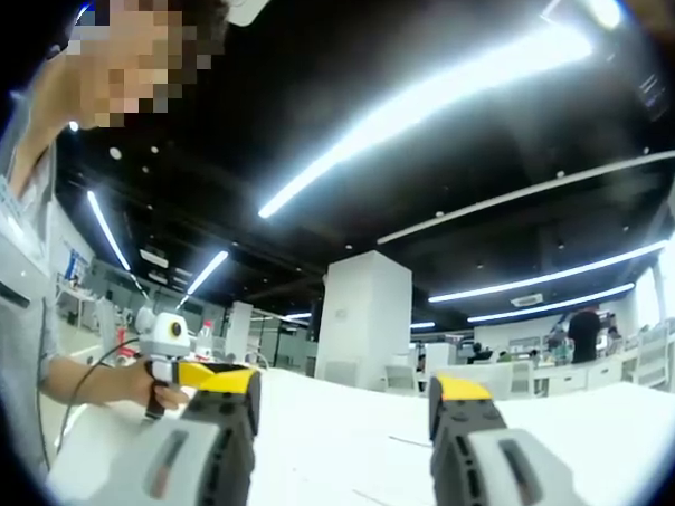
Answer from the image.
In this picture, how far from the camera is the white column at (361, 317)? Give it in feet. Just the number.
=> 9.9
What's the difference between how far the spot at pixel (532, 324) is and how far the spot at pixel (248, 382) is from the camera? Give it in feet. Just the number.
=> 15.4
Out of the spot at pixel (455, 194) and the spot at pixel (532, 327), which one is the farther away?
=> spot at pixel (532, 327)
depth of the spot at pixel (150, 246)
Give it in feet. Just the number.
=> 13.2
